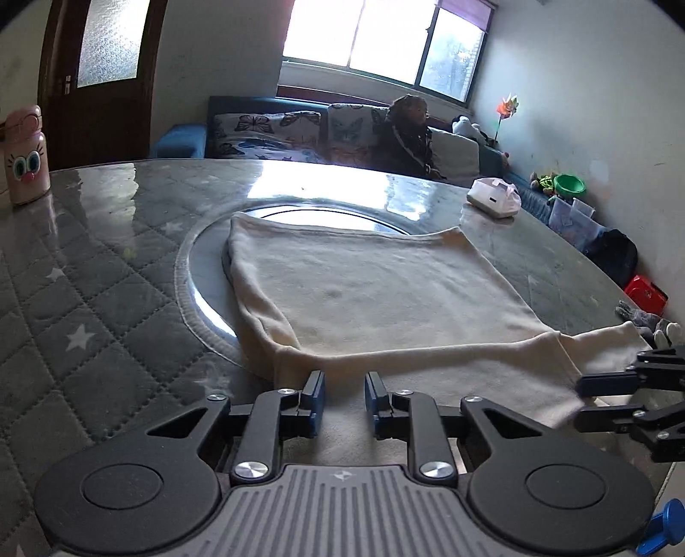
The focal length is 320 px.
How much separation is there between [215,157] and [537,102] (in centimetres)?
256.0

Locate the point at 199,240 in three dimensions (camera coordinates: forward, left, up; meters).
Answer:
(0.279, 0.139, 0.058)

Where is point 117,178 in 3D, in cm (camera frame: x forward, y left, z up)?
(36.9, 34.8, 18.8)

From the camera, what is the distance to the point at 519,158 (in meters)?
2.27

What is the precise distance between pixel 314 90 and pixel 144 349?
2.24m

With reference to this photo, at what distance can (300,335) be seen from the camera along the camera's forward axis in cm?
20.9

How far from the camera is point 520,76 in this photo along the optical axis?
200.6 cm

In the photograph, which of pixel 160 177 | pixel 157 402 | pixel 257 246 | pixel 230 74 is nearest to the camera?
pixel 157 402

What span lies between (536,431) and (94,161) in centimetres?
236.0

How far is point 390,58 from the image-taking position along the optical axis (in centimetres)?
223.9

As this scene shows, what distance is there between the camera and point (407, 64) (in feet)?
7.58

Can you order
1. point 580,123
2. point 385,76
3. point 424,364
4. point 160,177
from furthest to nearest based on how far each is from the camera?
point 385,76 > point 580,123 > point 160,177 > point 424,364

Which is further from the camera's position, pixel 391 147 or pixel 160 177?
pixel 391 147

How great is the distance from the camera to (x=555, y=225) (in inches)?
71.87

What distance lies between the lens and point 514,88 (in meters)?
2.12

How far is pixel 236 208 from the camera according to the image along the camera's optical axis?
346 mm

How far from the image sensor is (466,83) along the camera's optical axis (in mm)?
2568

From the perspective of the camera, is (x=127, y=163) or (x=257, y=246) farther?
(x=127, y=163)

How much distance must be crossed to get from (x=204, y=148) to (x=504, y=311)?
148.9 centimetres

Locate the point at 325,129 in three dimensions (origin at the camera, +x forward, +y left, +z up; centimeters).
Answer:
(165.0, 11.1, 99.4)

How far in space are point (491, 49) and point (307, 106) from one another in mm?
2302

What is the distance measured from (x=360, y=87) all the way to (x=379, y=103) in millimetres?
253

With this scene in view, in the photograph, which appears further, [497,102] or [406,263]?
[497,102]
